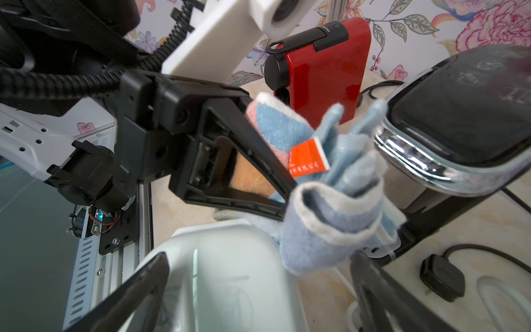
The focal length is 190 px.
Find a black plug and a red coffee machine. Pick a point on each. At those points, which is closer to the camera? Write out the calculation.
Black plug: pixel (441, 275), depth ≈ 23.6 cm
Red coffee machine: pixel (316, 62), depth ≈ 33.2 cm
Compare the depths: 23.6 < 33.2
Closer: black plug
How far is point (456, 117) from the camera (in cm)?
13.2
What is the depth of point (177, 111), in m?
0.079
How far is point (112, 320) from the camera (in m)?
0.060
